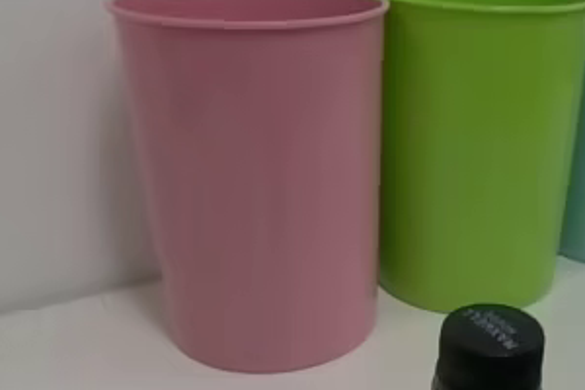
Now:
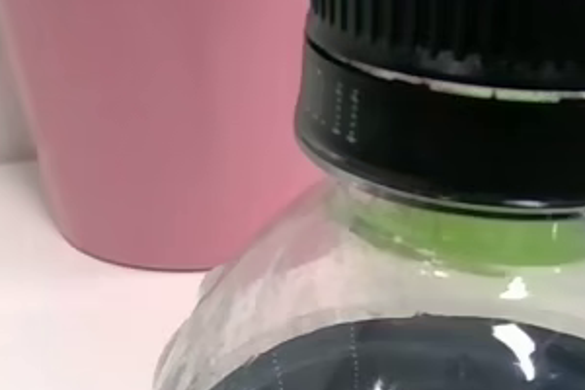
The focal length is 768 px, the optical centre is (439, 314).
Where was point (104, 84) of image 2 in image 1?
[226, 256]
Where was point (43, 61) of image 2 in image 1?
[185, 240]
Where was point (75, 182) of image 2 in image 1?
[197, 314]
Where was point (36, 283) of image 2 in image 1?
[170, 384]
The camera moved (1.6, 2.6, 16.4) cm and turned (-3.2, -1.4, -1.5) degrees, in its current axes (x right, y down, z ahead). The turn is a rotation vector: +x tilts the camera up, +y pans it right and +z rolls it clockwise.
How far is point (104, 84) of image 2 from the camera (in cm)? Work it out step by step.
In image 1: (226, 256)
Lens distortion: small
Corrected for the turn = (226, 256) rotated by (3.2, 1.4, 1.5) degrees = (247, 208)
Shift in x = 247 − 104 = 143 px
Pixels from centre = 247 − 439 = -192 px
Depth = (focal length × move right − pixels from centre × move ahead) / shift = (768 × 1.6 − (-192) × 16.4) / 143 = (1228.8 − (-3148.8)) / 143 = 4377.6 / 143 = 30.6 cm
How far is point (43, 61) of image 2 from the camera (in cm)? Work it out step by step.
In image 1: (185, 240)
Lens distortion: small
Corrected for the turn = (185, 240) rotated by (3.2, 1.4, 1.5) degrees = (206, 191)
Shift in x = 206 − 43 = 163 px
Pixels from centre = 206 − 439 = -233 px
Depth = (focal length × move right − pixels from centre × move ahead) / shift = (768 × 1.6 − (-233) × 16.4) / 163 = (1228.8 − (-3821.2)) / 163 = 5050 / 163 = 31.0 cm
